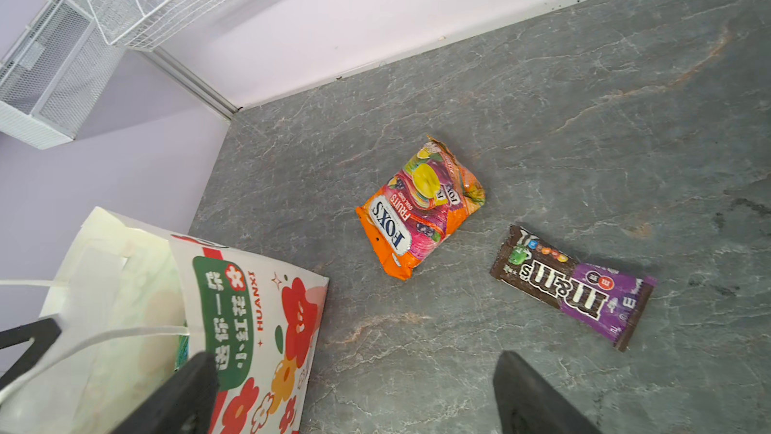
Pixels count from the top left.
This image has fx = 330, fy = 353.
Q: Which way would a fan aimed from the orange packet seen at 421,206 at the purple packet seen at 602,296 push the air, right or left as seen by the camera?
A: right
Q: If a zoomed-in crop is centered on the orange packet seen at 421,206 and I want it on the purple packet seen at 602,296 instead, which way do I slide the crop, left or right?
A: right
